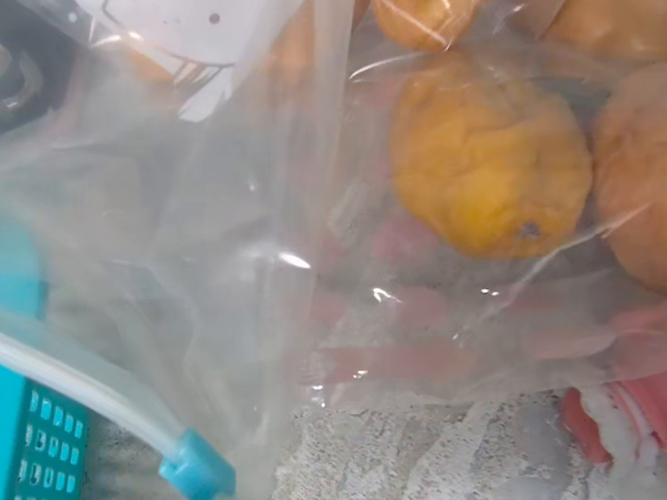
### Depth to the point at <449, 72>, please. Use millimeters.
233mm

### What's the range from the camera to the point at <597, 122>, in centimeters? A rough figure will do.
22cm

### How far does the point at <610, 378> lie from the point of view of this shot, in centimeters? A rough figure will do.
21cm

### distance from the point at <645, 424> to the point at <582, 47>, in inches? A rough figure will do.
5in

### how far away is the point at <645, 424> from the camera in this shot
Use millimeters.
205mm

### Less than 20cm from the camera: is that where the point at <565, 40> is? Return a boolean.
false

